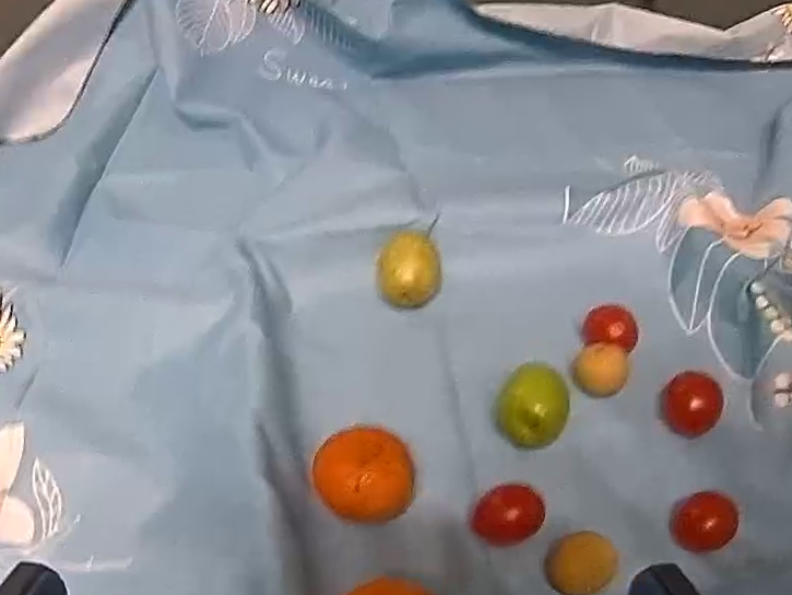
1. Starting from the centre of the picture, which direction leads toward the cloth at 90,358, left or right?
left
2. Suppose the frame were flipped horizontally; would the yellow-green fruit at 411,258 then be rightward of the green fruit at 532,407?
yes
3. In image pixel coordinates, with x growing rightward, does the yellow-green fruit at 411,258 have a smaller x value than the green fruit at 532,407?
yes
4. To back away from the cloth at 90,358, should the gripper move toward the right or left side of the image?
right
